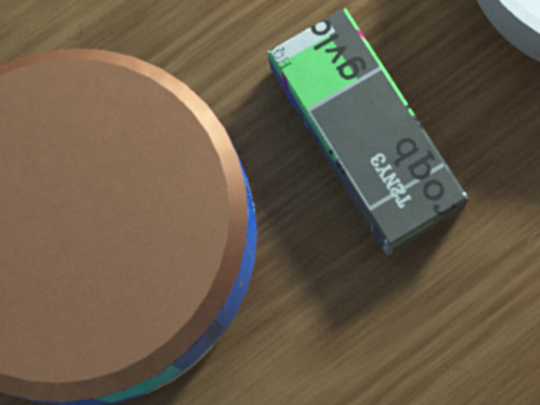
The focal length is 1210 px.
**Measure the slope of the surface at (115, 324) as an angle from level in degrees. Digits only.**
0

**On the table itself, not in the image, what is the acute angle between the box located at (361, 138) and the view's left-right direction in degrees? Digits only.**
59

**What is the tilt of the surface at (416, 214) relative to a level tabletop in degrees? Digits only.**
0

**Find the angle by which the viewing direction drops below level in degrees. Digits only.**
78

